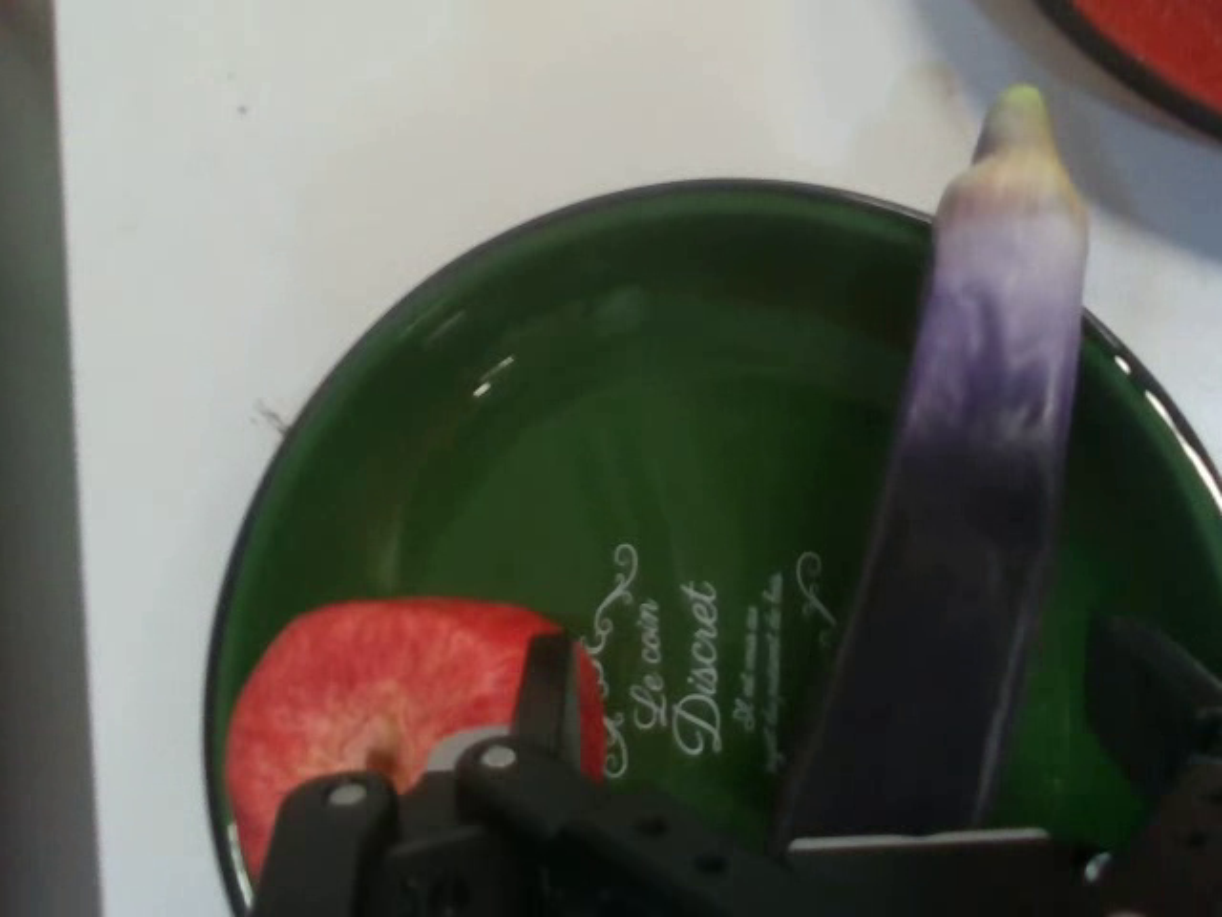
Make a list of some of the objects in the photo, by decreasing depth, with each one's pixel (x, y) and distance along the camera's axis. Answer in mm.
1. green plate: [652, 423], 273 mm
2. purple eggplant: [909, 730], 206 mm

